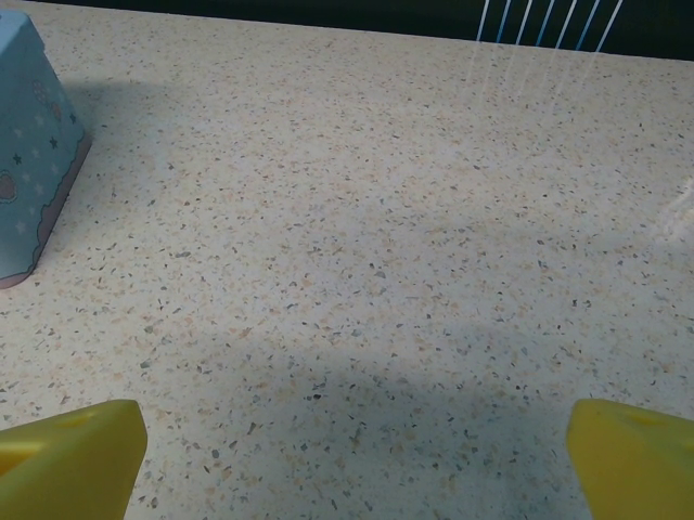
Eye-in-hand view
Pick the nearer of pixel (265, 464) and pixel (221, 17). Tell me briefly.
Weighing pixel (265, 464) against pixel (221, 17) for camera distance, the nearer is pixel (265, 464).
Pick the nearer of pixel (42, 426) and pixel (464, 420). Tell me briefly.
Weighing pixel (42, 426) against pixel (464, 420) for camera distance, the nearer is pixel (42, 426).
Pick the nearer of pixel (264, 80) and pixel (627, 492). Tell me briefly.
Weighing pixel (264, 80) against pixel (627, 492) for camera distance, the nearer is pixel (627, 492).
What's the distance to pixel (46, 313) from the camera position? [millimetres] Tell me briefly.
Along the camera's viewing axis, pixel (46, 313) is 194 millimeters out.
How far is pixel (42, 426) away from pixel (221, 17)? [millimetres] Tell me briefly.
From pixel (42, 426) to pixel (221, 17) it is 446 millimeters.
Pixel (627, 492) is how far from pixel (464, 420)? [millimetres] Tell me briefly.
Taking depth into account, pixel (464, 420) and pixel (627, 492) are 95 millimeters apart.
